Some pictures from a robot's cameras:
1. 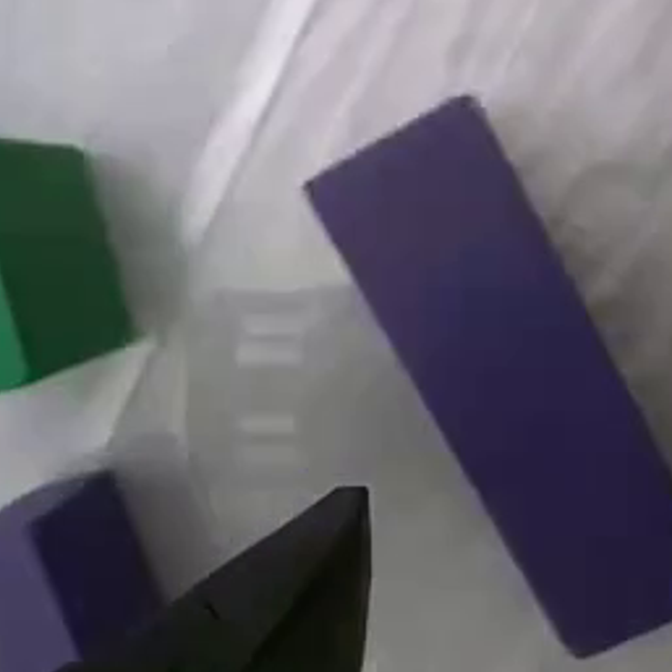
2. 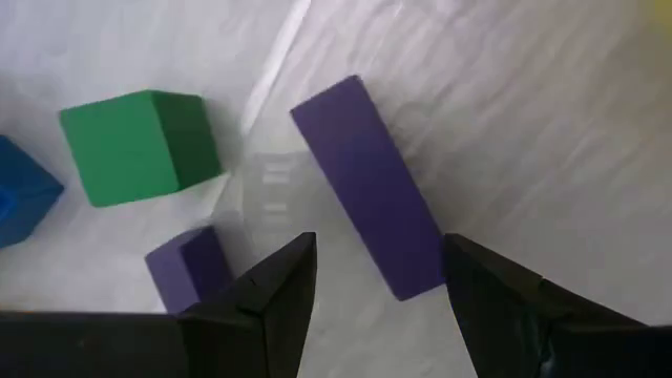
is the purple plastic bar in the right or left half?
left

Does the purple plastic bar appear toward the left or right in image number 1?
left

